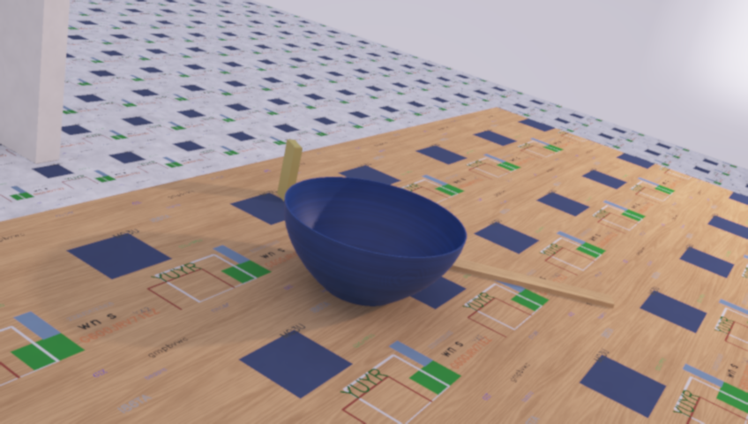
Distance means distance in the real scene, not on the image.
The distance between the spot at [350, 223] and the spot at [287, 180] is 132 millimeters.
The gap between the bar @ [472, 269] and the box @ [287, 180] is 142 millimeters.
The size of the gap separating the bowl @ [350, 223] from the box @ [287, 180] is 107 millimeters.
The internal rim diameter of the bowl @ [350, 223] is 175 millimeters.
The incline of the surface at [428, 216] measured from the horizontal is 74 deg.
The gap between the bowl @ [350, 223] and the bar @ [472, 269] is 35 millimeters.
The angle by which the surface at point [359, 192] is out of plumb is 14 deg.
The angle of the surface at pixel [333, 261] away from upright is 18 deg.
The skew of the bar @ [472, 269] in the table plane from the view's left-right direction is 5 deg.
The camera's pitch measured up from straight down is 68 deg.
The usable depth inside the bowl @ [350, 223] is 77 millimeters.
